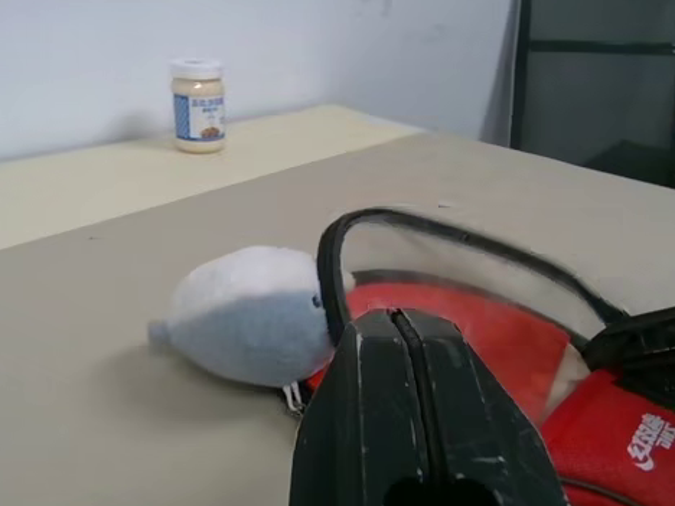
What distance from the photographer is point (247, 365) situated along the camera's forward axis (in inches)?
10.45

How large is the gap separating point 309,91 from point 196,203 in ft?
1.509

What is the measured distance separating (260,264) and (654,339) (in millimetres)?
201

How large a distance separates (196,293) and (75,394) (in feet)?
0.269

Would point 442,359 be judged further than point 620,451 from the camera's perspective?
No

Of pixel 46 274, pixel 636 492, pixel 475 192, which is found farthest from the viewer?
pixel 475 192

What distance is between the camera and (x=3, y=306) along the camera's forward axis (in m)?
0.353

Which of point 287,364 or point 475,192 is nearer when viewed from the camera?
point 287,364

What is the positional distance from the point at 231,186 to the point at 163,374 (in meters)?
0.309

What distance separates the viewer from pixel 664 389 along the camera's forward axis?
281mm

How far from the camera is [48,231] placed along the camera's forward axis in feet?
1.499

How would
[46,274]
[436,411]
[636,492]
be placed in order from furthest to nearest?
[46,274] → [636,492] → [436,411]

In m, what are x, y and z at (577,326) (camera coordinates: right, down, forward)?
(0.145, 0.045, 0.338)

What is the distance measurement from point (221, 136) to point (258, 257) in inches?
17.38

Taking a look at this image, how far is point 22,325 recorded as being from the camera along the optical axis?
334 millimetres

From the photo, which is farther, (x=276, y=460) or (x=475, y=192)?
(x=475, y=192)

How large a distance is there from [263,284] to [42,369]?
134 millimetres

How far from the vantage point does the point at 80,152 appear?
649mm

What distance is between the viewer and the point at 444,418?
0.214 ft

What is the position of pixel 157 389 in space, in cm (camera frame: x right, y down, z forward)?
(-9.1, 7.0, 28.8)

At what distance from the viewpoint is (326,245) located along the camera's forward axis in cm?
24.1

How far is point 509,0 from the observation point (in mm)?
1347

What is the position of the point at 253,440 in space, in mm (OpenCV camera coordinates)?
(-38, 87, 260)
